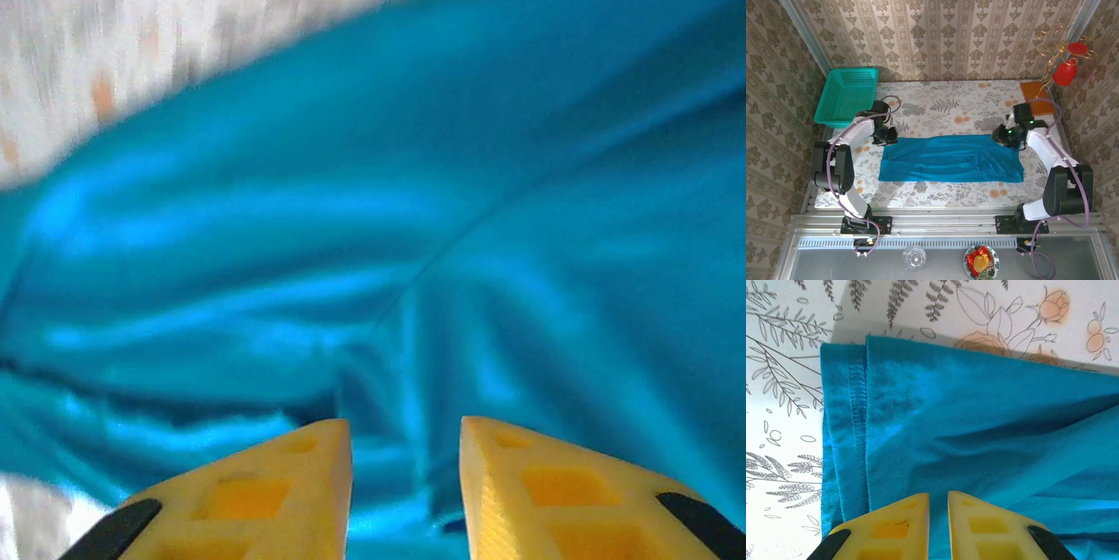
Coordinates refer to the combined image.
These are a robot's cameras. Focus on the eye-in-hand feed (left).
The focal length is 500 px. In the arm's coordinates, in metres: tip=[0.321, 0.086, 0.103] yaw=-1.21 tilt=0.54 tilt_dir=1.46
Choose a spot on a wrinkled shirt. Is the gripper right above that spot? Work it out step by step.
Wrinkled shirt: pixel (435, 200)
Spot straight below the gripper: (526, 308)
Offset right in the image ~ -0.032 m
Offset up in the image ~ 0.035 m
Image right, in the arm's axes = (cos(yaw), sin(yaw)) = (cos(-1.21), sin(-1.21)) = (0.353, -0.936)
Image up, in the arm's axes = (-sin(yaw), cos(yaw)) = (0.936, 0.353)
Move = offset right * image right + offset up * image up = -0.032 * (0.353, -0.936) + 0.035 * (0.936, 0.353) = (0.021, 0.042) m
Target = tip + move = (0.321, 0.086) + (0.021, 0.042) = (0.342, 0.128) m
Length of the move = sqrt(0.021**2 + 0.042**2) = 0.047 m
Lined up (within 0.02 m)? 0.047 >= 0.02, so no
